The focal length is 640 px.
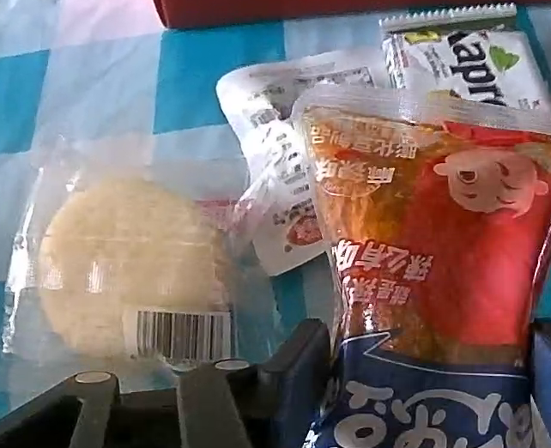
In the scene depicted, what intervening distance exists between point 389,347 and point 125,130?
15.9 centimetres

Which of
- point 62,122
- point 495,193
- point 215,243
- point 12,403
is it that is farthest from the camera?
point 62,122

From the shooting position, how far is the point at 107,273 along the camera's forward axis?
0.18m

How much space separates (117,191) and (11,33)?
152mm

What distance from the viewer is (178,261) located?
0.18m

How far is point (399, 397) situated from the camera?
12.9 cm

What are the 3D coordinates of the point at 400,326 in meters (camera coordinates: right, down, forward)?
(0.027, 0.023, 0.137)

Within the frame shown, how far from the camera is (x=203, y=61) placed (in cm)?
26.4

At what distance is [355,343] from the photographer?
0.445ft

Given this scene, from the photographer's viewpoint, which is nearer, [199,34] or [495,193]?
[495,193]

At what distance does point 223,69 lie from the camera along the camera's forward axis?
26.1 cm

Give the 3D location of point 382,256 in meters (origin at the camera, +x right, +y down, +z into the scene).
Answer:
(0.024, 0.007, 0.145)

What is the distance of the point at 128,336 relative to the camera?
17.7 cm

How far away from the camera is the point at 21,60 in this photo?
279mm

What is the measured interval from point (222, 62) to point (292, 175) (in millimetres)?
73

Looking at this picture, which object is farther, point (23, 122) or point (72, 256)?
point (23, 122)

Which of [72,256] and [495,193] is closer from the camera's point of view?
[495,193]

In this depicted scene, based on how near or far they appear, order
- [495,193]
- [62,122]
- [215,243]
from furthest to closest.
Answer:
[62,122]
[215,243]
[495,193]

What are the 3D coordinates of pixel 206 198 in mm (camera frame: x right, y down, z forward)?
(-25, -9, 234)

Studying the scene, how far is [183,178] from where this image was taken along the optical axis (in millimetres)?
239

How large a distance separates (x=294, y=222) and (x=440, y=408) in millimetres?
100

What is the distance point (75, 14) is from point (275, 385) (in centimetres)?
24.3

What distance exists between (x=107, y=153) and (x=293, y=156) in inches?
3.13
